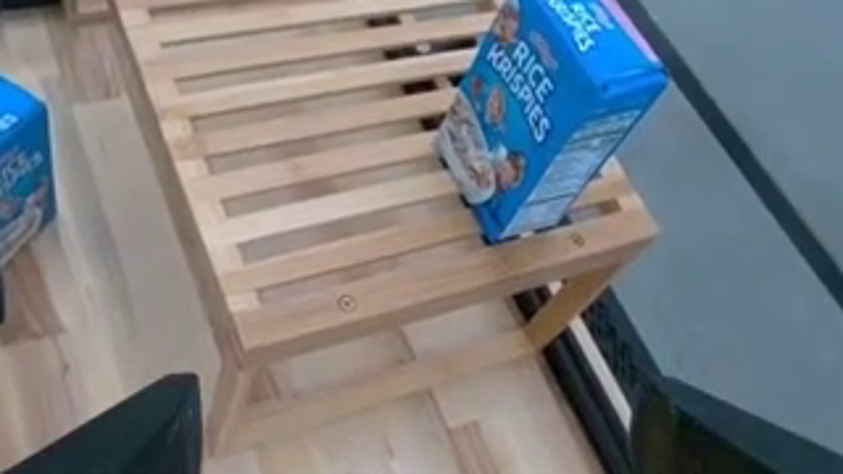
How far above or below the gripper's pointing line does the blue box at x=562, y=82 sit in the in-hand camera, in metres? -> up 0.001
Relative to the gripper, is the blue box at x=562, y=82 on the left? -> no
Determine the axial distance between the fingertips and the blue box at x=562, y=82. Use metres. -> 0.288
